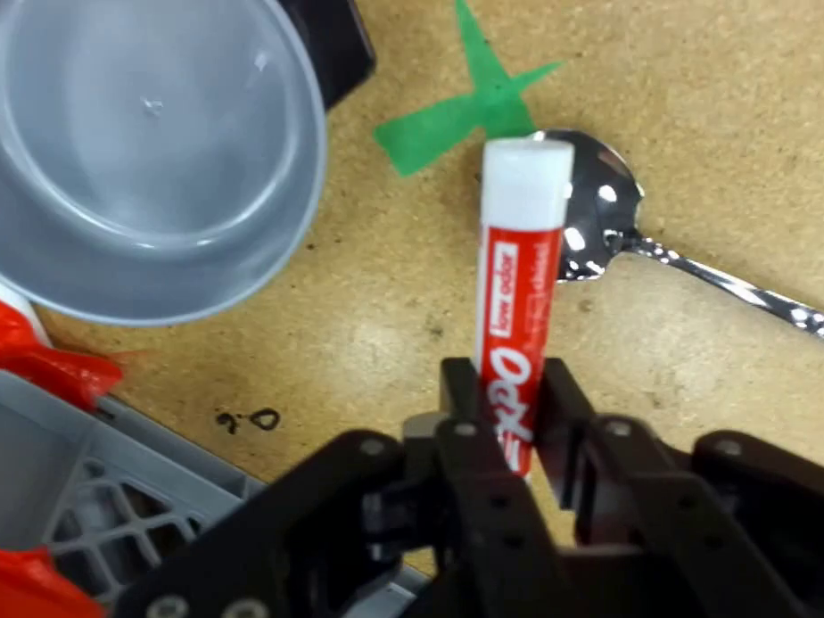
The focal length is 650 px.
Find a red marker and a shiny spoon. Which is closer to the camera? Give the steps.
Red marker: pixel (526, 177), depth ~ 13.2 cm
Shiny spoon: pixel (601, 233), depth ~ 27.1 cm
Comparison: 13.2 < 27.1
Closer: red marker
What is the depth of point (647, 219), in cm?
29.2
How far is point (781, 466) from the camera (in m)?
0.114
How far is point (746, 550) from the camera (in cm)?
8.7
